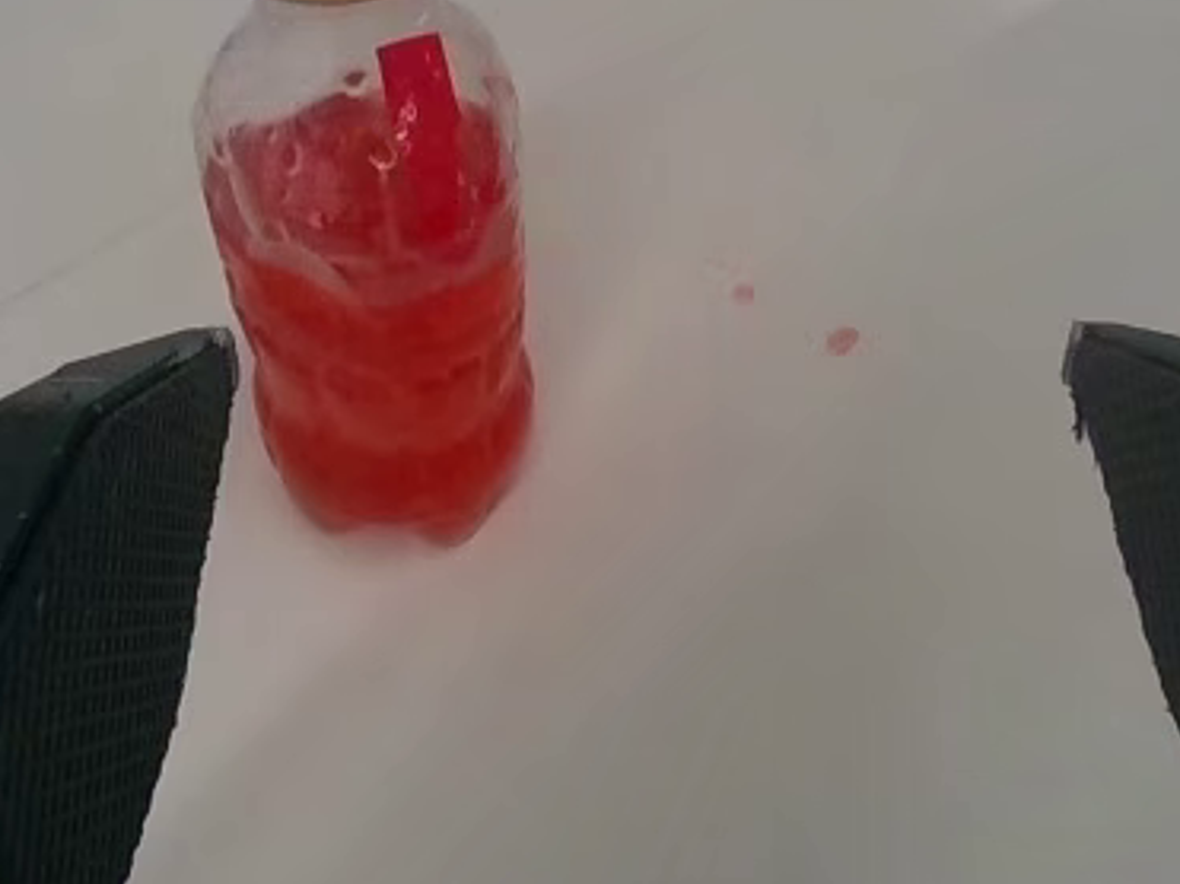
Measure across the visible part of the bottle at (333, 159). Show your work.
Physical size: about 5.4 cm
Opposite edges: (203, 167), (517, 150)
Apparent size = sqrt((517 - 203)^2 + (167 - 150)^2) = 314 px
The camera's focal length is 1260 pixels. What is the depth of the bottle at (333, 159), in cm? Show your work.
Depth = focal length * physical size / apparent size = 1260 * 5.4 / 314 = 21.7 cm
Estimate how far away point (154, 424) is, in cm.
8.5
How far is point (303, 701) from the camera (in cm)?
24.8
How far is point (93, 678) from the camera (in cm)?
7.3
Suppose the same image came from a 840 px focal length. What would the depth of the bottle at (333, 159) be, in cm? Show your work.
Depth = focal length * physical size / apparent size = 840 * 5.4 / 314 = 14.4 cm
